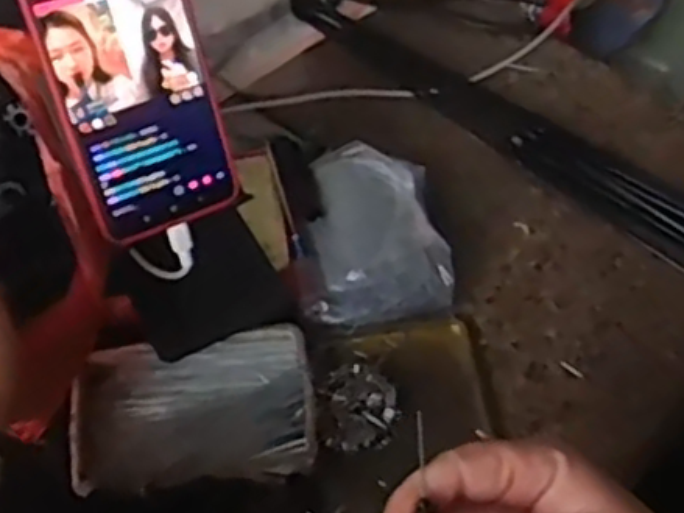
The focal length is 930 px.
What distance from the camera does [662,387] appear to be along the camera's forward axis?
1.810 ft

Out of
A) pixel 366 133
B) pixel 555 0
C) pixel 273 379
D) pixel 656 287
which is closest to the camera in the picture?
pixel 273 379

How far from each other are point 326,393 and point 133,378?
0.357ft

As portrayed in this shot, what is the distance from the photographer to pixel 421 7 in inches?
29.76

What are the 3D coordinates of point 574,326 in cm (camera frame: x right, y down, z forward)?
(14.4, 4.3, 57.0)

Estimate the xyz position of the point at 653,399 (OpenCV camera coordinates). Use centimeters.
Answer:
(18.6, 8.6, 55.0)

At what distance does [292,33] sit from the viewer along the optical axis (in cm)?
72.6

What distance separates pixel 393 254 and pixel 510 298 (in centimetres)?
8.8

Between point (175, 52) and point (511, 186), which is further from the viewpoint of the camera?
point (511, 186)

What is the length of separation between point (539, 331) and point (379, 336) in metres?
0.099

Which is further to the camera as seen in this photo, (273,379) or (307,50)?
(307,50)

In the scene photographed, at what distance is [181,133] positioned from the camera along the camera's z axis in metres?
0.483

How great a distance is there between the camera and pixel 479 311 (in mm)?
585

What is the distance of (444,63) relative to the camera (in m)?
0.712

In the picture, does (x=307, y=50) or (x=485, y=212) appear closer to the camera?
(x=485, y=212)

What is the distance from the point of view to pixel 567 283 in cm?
58.8

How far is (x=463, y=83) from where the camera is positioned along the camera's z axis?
26.62 inches

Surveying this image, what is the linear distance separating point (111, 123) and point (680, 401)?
1.194 feet

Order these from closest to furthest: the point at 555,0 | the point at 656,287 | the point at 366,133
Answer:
the point at 656,287 < the point at 366,133 < the point at 555,0

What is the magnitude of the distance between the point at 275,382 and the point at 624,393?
207mm

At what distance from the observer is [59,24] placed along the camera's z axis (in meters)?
0.443

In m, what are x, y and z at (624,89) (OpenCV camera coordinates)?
(0.215, -0.127, 0.698)

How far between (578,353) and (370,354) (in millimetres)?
126
